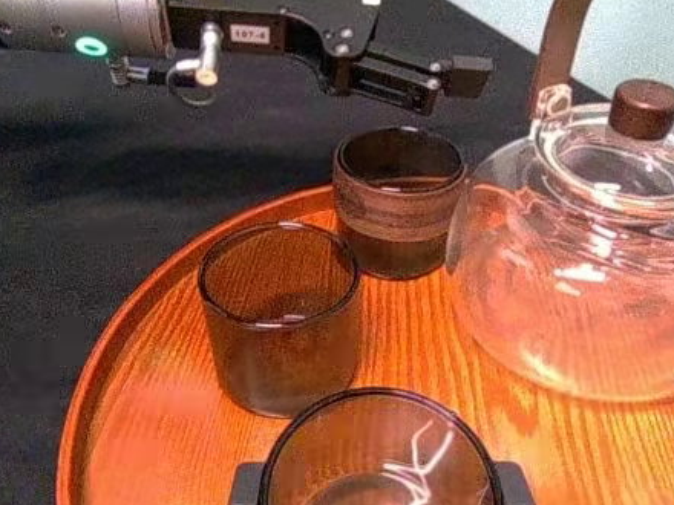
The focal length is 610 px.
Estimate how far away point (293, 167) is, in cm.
42.6
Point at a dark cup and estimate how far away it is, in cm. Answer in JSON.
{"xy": [278, 283], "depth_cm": 29.2}
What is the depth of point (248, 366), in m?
0.240
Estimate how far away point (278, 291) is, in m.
0.296
